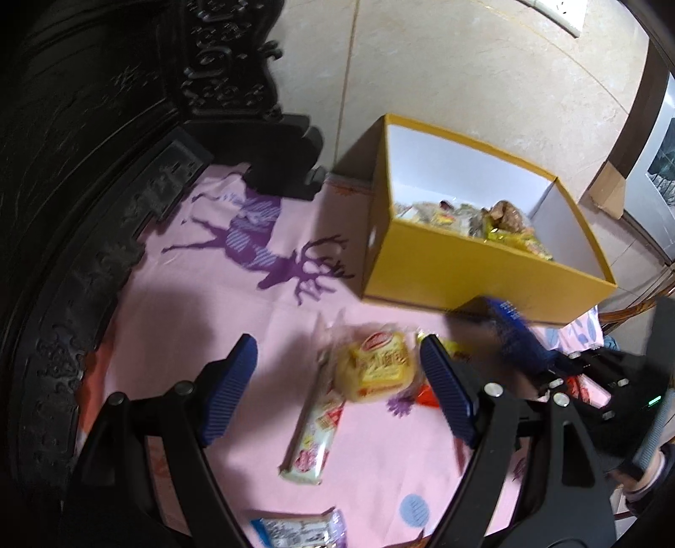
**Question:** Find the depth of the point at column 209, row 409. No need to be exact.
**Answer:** Roughly 7 cm

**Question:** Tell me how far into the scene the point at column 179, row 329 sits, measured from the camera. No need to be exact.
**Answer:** Roughly 22 cm

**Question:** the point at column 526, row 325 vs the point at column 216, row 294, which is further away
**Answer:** The point at column 216, row 294

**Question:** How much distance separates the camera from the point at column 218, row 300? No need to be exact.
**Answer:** Roughly 25 cm

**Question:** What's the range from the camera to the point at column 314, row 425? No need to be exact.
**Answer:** Roughly 18 cm

